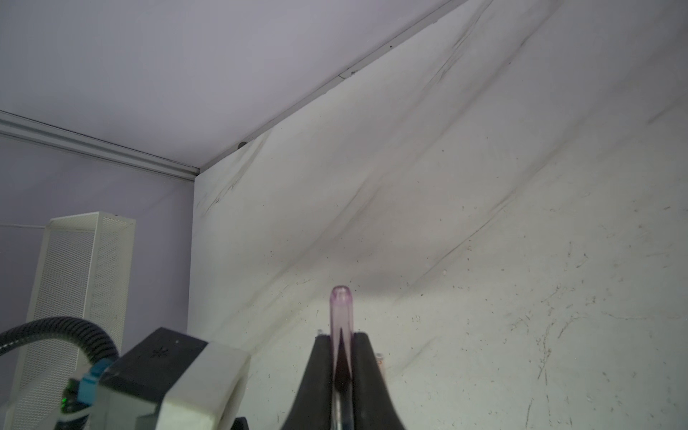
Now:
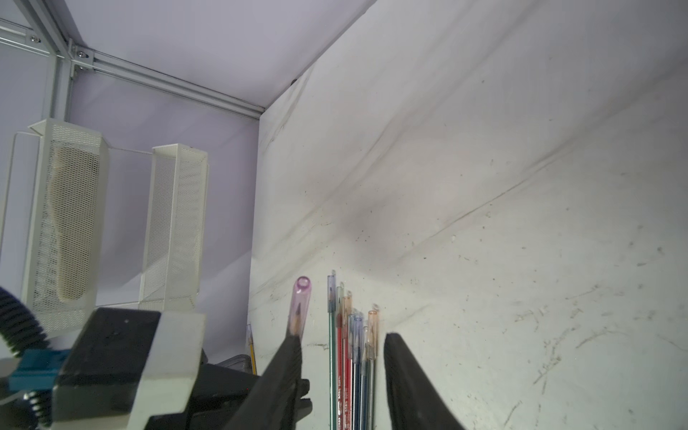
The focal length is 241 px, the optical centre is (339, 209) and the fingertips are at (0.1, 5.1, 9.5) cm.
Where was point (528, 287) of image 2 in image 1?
[513, 299]
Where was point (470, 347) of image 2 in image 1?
[480, 365]
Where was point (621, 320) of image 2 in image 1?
[579, 308]
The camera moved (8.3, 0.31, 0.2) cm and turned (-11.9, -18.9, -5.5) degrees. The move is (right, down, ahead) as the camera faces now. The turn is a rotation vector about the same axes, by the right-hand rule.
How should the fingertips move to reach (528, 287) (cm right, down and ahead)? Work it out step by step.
In image 1: (513, 299)
Lens distortion: small
With the camera's turn undone = (513, 299) rotated by (11.9, 18.9, 5.5) degrees = (644, 292)
Shift in x = 644 - 528 = 116 px
Pixels from centre = 644 - 339 = 305 px
Depth = (focal length * move right - pixels from centre * move ahead) / shift = (241 * 8.3 - 305 * 0.2) / 116 = (2000.3 - 61) / 116 = 1939.3 / 116 = 16.7 cm
Right of the camera ≈ 13.1 cm
Down from the camera ≈ 5.0 cm
From the fingertips = (right, down, depth) - fingertips = (13.1, 5.0, 16.7) - (0.1, 5.1, 9.5) = (13.0, -0.1, 7.2) cm
Between the fingers? no
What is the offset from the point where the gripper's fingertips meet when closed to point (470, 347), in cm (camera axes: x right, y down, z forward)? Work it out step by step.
In image 1: (480, 365)
Lens distortion: small
With the camera's turn undone = (480, 365) rotated by (11.9, 18.9, 5.5) degrees = (569, 350)
Shift in x = 569 - 470 = 99 px
Pixels from centre = 569 - 339 = 230 px
Depth = (focal length * move right - pixels from centre * move ahead) / shift = (241 * 8.3 - 230 * 0.2) / 99 = (2000.3 - 46) / 99 = 1954.3 / 99 = 19.7 cm
Right of the camera ≈ 10.7 cm
Down from the camera ≈ 10.5 cm
From the fingertips = (right, down, depth) - fingertips = (10.7, 10.5, 19.7) - (0.1, 5.1, 9.5) = (10.6, 5.4, 10.2) cm
Between the fingers? no
